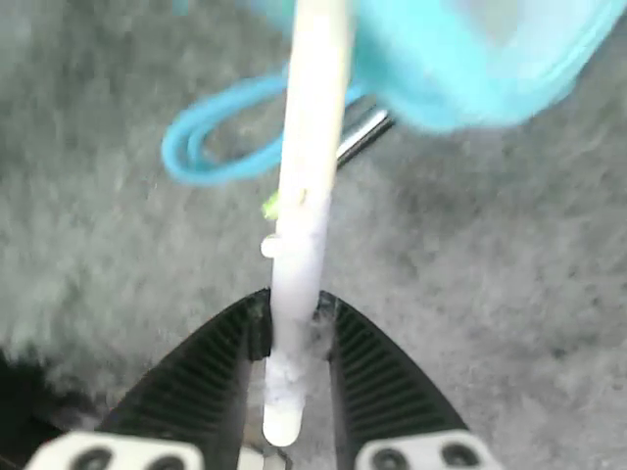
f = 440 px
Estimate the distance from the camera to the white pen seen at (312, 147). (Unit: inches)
~4.1 inches.
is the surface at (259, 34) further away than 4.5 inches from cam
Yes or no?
Yes.
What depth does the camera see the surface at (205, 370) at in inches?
~3.8 inches.
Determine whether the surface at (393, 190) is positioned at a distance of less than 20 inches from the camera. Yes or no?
Yes.
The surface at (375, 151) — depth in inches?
~7.0 inches.
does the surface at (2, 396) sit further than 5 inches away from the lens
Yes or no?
Yes.
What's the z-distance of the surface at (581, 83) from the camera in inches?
~6.4 inches.
